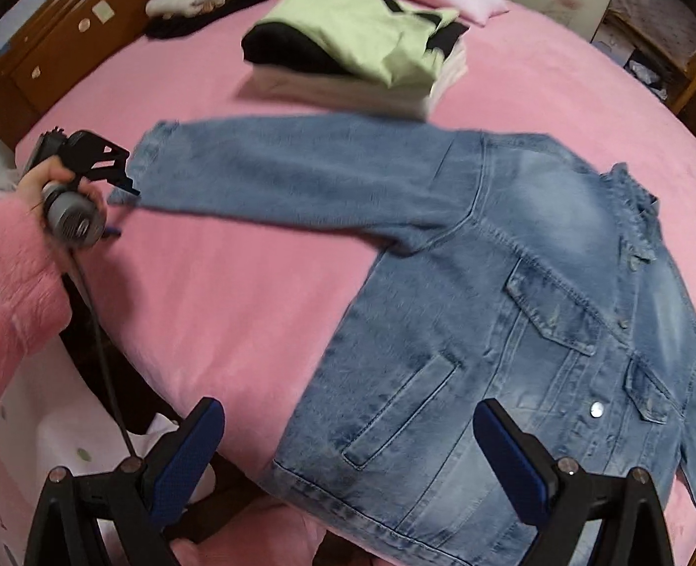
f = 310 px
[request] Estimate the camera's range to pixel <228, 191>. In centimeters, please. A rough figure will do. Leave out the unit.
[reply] 29
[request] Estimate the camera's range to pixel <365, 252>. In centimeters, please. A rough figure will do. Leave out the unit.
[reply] 27
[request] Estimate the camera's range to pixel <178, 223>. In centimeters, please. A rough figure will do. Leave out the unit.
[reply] 28
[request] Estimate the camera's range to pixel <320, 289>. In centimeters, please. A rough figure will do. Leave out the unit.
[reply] 26
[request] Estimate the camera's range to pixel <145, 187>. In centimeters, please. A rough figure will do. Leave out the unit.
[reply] 30
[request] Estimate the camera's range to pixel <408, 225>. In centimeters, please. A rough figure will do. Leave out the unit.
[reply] 26
